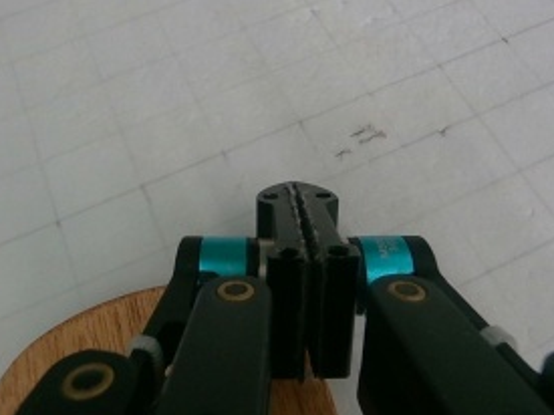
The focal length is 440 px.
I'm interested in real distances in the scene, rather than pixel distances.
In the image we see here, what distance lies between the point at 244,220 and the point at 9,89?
85 mm

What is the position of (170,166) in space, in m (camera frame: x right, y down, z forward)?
(-0.030, -0.012, 0.122)

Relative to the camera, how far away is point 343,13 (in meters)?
0.143

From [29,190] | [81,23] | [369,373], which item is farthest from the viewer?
[81,23]

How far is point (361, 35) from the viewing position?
0.140m

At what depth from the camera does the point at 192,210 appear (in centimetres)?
11.7

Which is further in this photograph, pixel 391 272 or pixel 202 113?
pixel 202 113

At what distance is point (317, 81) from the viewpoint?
13.3 centimetres

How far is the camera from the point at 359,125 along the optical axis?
12.8 centimetres

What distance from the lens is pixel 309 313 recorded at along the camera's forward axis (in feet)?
0.248

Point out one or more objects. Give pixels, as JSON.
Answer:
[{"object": "disc", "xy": [35, 365]}]

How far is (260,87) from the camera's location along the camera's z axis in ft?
0.433

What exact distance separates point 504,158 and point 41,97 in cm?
13.7

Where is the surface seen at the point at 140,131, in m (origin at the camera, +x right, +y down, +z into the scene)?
(-0.040, -0.022, 0.125)

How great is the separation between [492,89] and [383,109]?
34mm

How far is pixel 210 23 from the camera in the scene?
14.1 centimetres

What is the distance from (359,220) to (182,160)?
5.2 centimetres
